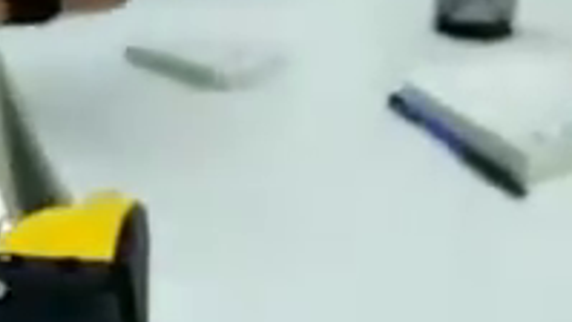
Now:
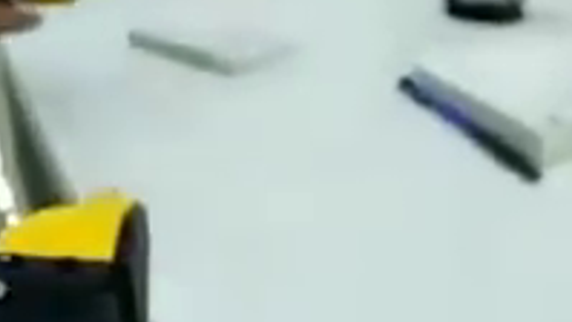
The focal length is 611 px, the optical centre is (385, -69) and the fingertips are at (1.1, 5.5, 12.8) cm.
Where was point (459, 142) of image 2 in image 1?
[447, 158]
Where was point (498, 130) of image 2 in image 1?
[485, 147]
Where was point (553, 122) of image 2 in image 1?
[539, 139]
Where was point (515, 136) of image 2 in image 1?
[501, 153]
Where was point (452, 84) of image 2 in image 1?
[441, 101]
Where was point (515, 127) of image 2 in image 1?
[502, 144]
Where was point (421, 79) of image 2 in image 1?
[410, 95]
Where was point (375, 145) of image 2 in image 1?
[364, 160]
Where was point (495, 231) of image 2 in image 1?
[484, 245]
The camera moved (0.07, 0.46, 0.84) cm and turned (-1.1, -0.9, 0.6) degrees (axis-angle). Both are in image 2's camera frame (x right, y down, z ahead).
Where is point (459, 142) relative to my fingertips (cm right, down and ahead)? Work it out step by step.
Match in image 1: (447, 158)
Lens distortion: too large to triangulate
Estimated depth ~ 29.4 cm
Right of the camera ~ 3.8 cm
Down from the camera ~ 10.7 cm
From the fingertips = (right, down, depth) - fingertips = (3.8, 10.7, 29.4) - (1.1, 5.5, 12.8) = (2.7, 5.2, 16.6) cm
Between the fingers? no
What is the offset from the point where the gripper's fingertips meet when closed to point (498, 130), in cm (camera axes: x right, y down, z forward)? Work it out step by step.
Match in image 1: (485, 147)
Lens distortion: too large to triangulate
Estimated depth ~ 29.4 cm
Right of the camera ~ 5.7 cm
Down from the camera ~ 10.1 cm
From the fingertips = (right, down, depth) - fingertips = (5.7, 10.1, 29.4) - (1.1, 5.5, 12.8) = (4.6, 4.6, 16.6) cm
Between the fingers? no
